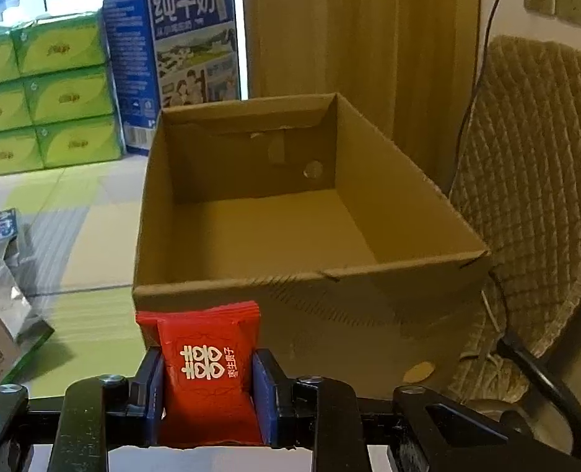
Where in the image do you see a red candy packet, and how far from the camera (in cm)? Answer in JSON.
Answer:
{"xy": [207, 365], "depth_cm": 12.7}

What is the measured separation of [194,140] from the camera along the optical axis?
52.4cm

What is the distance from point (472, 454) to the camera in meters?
0.066

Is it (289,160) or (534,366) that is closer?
(534,366)

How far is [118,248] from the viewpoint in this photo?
1.616ft

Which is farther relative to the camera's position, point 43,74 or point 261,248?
point 43,74

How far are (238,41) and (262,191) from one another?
35.2cm

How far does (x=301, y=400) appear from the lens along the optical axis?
96 mm

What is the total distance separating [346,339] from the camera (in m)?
0.275

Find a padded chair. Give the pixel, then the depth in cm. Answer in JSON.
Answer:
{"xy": [544, 217], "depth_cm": 68.2}

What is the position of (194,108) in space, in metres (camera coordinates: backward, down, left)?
(-0.503, -0.145, 0.105)

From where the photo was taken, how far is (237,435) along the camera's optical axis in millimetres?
122

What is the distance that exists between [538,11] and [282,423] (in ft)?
2.845

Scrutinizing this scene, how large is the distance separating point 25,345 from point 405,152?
841mm

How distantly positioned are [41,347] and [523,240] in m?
0.738

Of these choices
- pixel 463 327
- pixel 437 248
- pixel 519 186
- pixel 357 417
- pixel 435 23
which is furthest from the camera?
pixel 435 23

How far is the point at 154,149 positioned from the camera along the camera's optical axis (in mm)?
413

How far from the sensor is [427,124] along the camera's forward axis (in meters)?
0.953

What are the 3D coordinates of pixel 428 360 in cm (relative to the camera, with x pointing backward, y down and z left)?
(-30.5, 8.4, -9.8)
